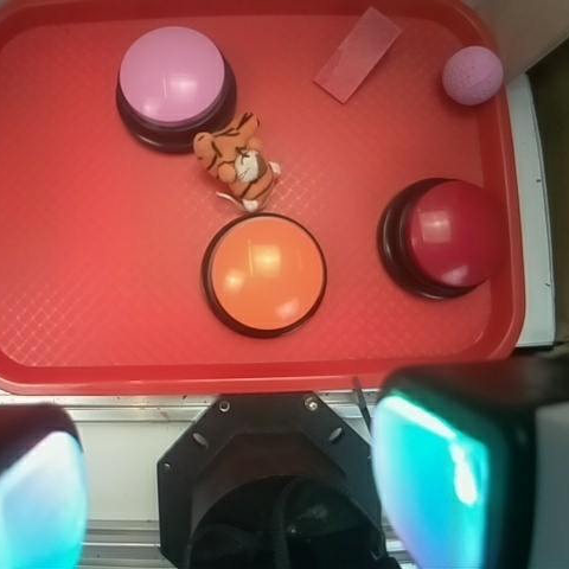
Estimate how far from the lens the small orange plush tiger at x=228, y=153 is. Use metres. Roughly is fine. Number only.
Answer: 0.25
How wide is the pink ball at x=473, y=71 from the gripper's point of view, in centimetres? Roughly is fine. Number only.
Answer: 4
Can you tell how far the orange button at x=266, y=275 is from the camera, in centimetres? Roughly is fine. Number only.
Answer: 24
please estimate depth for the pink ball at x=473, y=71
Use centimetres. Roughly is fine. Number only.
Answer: 26
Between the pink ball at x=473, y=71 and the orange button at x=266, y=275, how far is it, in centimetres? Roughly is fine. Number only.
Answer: 21
